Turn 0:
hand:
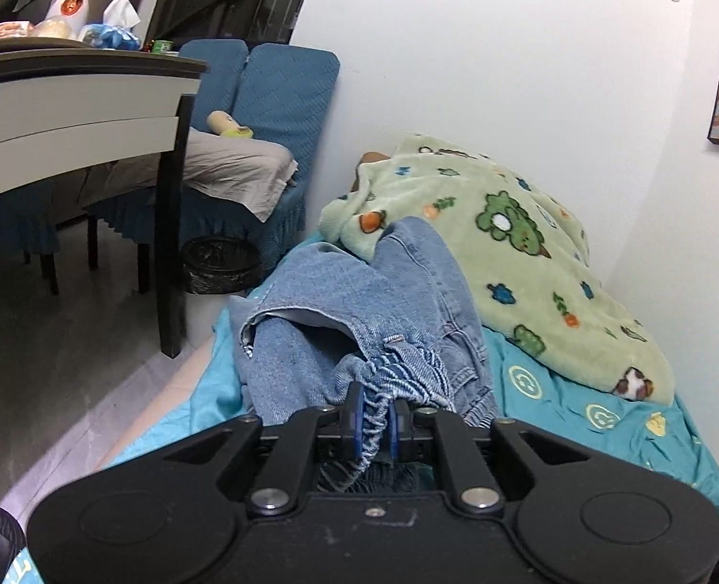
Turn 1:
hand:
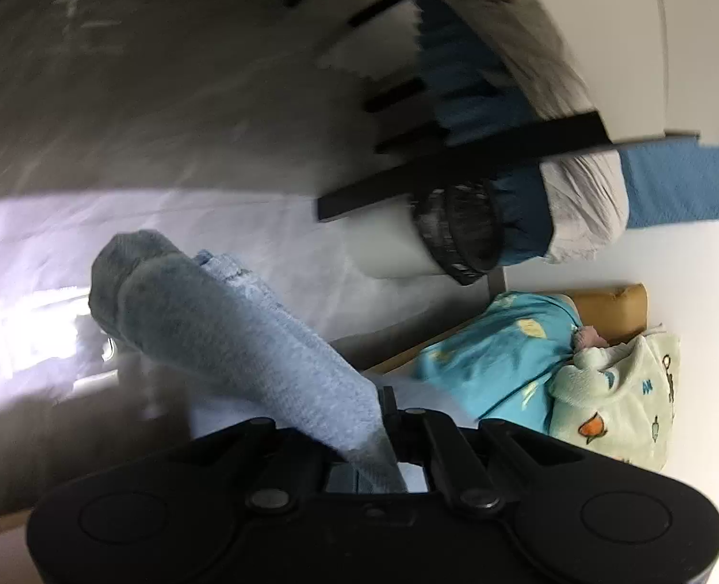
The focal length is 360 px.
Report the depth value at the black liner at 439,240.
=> about 57.5 cm
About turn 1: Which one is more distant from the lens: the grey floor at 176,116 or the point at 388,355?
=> the point at 388,355
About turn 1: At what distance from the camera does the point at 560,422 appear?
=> about 47.4 cm
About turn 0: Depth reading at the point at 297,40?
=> about 105.5 cm
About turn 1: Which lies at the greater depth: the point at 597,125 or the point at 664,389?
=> the point at 664,389
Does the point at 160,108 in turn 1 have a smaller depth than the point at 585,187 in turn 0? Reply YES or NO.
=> YES
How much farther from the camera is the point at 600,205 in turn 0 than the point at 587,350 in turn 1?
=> 57.0 cm
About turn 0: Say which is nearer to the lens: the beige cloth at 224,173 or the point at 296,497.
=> the point at 296,497
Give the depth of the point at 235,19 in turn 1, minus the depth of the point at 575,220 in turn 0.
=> -46.4 cm
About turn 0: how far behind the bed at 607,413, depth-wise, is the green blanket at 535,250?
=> about 21.0 cm
